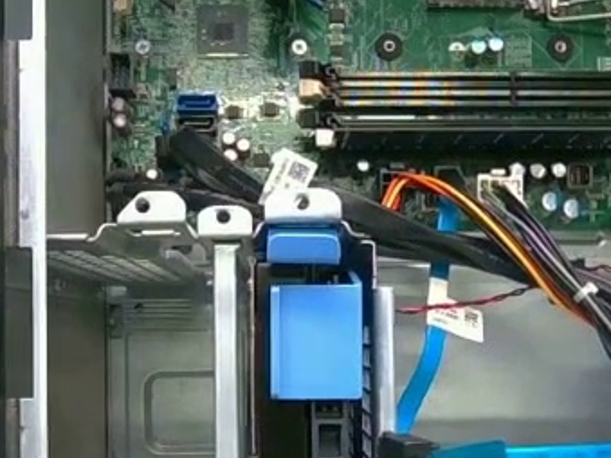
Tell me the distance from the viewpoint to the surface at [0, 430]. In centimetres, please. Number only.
14.3
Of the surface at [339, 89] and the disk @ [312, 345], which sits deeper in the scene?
surface at [339, 89]
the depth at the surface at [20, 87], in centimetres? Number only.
15.8
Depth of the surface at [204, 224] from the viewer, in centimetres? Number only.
16.4
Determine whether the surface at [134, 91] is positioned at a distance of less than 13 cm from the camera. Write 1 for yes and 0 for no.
0
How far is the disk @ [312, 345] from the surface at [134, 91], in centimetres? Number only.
18.3
